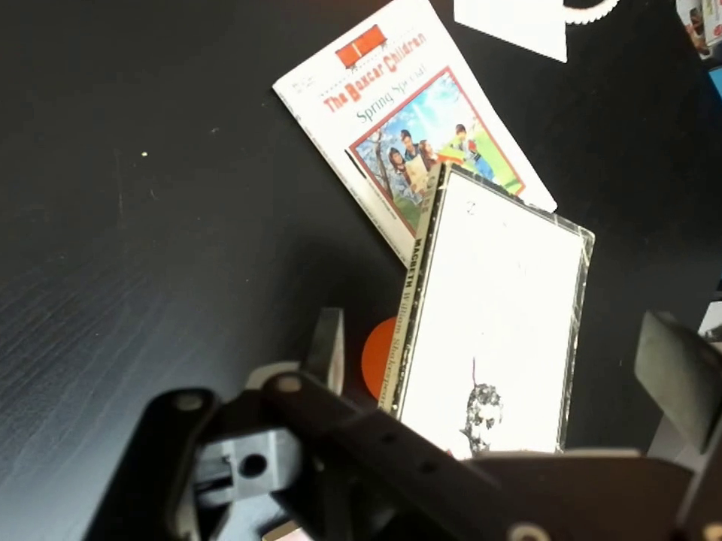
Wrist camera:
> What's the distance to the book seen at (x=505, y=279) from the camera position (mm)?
277 mm
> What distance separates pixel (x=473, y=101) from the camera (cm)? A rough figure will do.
40 cm
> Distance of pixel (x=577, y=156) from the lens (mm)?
475 mm
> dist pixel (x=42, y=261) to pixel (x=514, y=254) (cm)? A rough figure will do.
23 cm
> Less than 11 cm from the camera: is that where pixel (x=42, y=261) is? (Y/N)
N
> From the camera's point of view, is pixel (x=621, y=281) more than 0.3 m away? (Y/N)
Y
